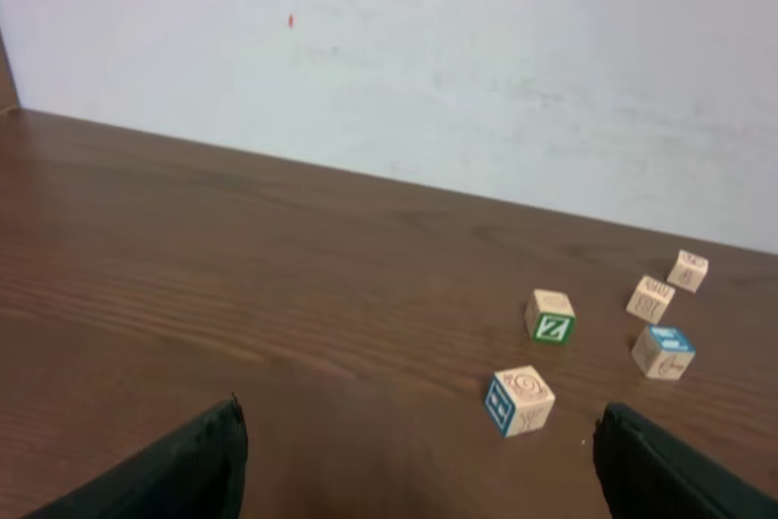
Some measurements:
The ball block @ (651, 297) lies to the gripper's right.
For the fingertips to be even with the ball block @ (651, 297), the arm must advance 0.30 m.
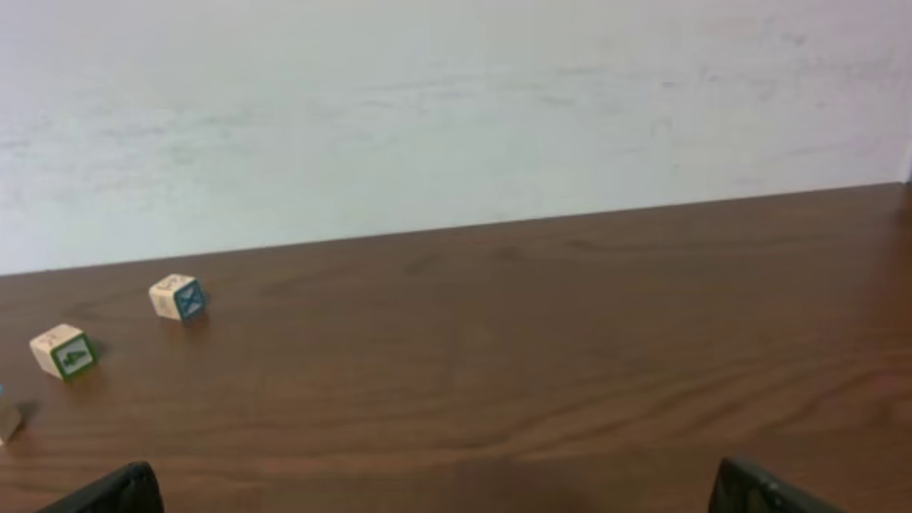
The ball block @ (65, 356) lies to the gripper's left.
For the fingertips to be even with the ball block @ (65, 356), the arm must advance 0.30 m.
